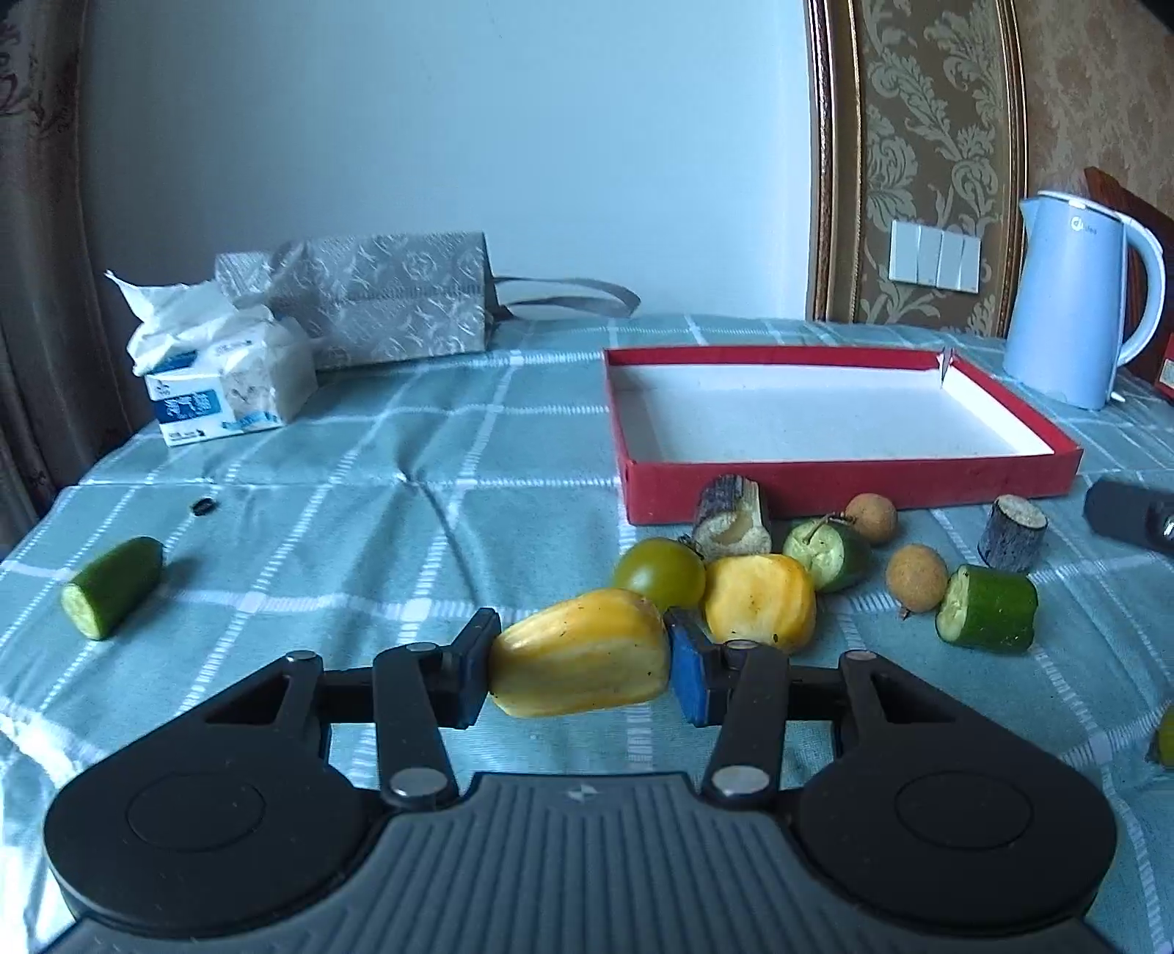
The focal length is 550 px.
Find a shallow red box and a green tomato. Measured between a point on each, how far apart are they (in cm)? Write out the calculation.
Shallow red box: at (825, 425), depth ≈ 35.3 cm
Green tomato: at (658, 568), depth ≈ 19.8 cm
Gap across the image ≈ 15.9 cm
Depth gap = 35.3 - 19.8 = 15.5 cm
Straight-line distance = √(gap across the image² + depth gap²) = √(15.9² + 15.5²) = 22.2 cm
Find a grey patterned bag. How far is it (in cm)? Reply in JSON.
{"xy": [373, 299], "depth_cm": 47.7}
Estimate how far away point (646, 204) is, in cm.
69.3
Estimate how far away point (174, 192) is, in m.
0.640
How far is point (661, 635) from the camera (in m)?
0.130
